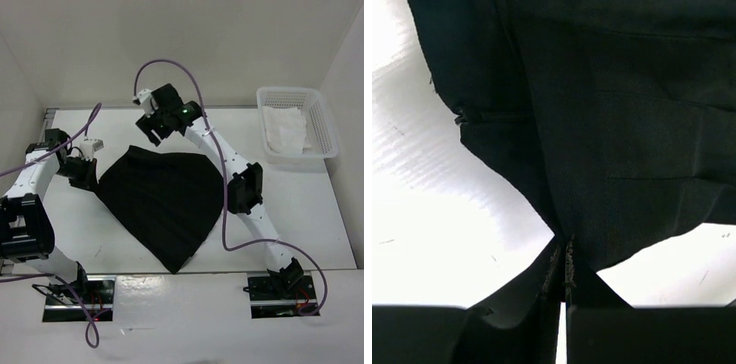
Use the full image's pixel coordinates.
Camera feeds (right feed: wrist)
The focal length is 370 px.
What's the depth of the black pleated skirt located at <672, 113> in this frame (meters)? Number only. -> 0.22
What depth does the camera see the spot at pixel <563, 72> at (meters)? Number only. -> 0.19
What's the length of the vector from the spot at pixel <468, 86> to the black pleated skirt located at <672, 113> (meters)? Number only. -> 0.12
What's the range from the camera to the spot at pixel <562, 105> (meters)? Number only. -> 0.19
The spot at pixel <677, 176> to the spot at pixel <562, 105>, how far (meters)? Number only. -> 0.09
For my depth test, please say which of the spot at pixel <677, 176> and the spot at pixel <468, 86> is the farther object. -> spot at pixel <677, 176>
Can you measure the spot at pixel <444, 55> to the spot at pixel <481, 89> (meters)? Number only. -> 0.02
